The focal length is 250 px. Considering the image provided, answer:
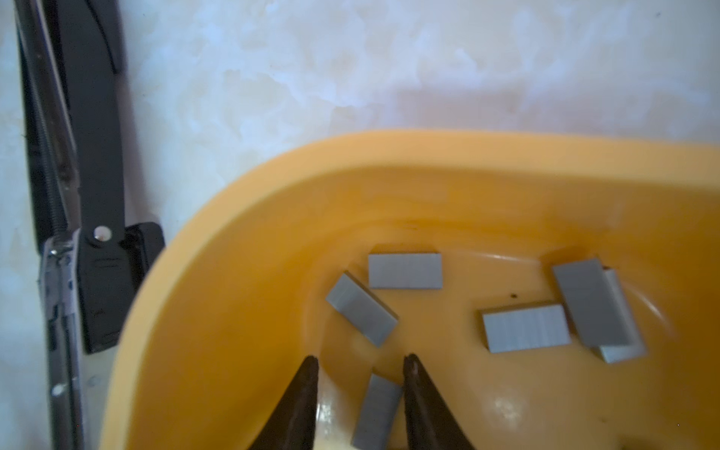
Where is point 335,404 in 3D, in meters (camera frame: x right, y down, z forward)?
(-0.010, 0.068, 0.102)

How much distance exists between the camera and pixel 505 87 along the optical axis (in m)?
0.100

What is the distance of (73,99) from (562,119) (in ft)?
0.627

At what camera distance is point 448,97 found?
0.340 ft

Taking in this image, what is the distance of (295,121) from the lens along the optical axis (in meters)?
0.113

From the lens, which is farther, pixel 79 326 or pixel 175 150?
pixel 175 150

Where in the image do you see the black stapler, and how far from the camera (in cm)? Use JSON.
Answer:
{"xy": [97, 273], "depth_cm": 9.7}

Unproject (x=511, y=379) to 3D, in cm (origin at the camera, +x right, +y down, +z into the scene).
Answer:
(5.5, 5.3, 9.2)

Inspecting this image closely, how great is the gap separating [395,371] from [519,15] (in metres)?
0.140

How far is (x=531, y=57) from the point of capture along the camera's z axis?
3.91 inches

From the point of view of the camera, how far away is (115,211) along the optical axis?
106 mm

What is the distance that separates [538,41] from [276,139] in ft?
0.370

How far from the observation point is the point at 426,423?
0.064 m

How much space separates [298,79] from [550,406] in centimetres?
15.6

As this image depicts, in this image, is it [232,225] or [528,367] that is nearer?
[232,225]

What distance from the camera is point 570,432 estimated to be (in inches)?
3.49

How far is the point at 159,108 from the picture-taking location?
124 millimetres

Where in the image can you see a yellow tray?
(233, 249)
